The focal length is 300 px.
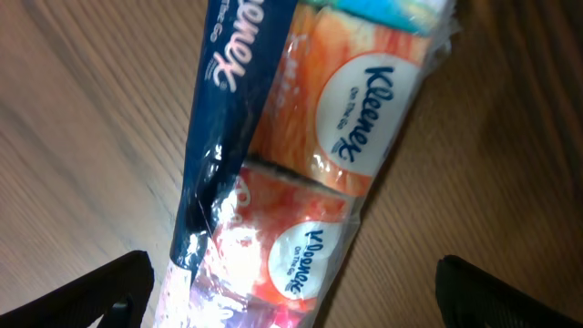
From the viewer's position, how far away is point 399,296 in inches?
6.89

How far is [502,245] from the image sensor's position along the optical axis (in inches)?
6.12

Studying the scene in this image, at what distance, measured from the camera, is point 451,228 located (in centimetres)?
15.8

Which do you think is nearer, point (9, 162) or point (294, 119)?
point (294, 119)

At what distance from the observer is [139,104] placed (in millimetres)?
169

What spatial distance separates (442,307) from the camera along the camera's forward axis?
0.092 m

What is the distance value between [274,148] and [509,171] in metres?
0.121

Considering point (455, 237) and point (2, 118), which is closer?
point (455, 237)

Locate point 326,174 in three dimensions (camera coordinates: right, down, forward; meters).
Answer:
(0.011, 0.003, 0.103)

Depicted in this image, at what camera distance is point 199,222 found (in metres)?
0.116

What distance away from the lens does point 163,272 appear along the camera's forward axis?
0.200 meters

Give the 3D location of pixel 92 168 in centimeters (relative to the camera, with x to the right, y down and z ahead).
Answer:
(-12.8, 0.2, 18.6)

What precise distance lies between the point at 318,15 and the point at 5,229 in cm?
27.1

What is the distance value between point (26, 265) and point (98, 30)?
189mm

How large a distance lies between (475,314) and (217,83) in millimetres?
101

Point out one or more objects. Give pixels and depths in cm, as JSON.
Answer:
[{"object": "tissue pack", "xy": [301, 156], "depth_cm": 10.2}]

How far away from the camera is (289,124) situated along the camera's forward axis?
10.0cm

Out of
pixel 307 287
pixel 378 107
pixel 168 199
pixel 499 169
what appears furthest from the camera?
pixel 168 199
